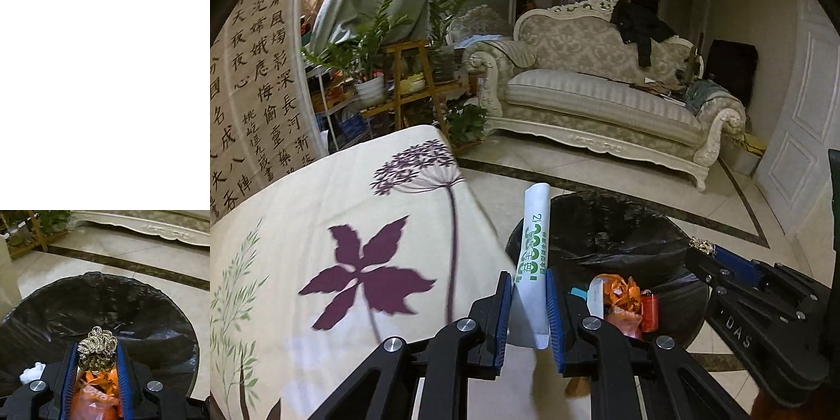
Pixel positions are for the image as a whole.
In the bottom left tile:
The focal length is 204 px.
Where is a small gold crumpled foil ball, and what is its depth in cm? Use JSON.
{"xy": [97, 353], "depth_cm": 11.2}
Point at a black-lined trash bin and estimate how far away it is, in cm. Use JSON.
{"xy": [163, 312], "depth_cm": 28.9}
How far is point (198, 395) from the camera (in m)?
0.653
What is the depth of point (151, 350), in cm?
25.1
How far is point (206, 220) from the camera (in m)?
1.139
